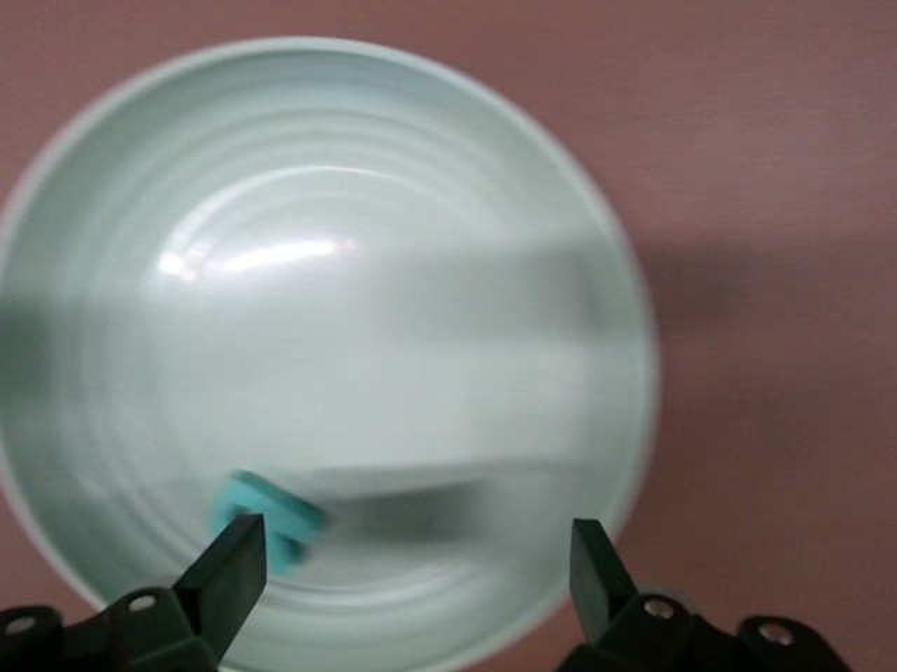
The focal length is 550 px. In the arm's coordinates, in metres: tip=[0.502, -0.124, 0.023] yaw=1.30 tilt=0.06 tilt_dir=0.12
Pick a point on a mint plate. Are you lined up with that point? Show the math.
Mint plate: at (589, 252)
Spot straight below the gripper: (421, 509)
Error right in the picture ~ 0.052 m
Error up in the picture ~ 0.088 m
Picture right, in the arm's axes = (cos(yaw), sin(yaw)) = (cos(1.30), sin(1.30)) = (0.267, 0.964)
Picture up, in the arm's axes = (-sin(yaw), cos(yaw)) = (-0.964, 0.267)
Move = error right * picture right + error up * picture up = 0.052 * (0.267, 0.964) + 0.088 * (-0.964, 0.267) = (-0.071, 0.074) m
Goal = tip + move = (0.502, -0.124) + (-0.071, 0.074) = (0.431, -0.050) m
Distance to move = sqrt((-0.071)**2 + 0.074**2) = 0.103 m
Lined up (within 0.02 m)? 0.103 >= 0.02, so no
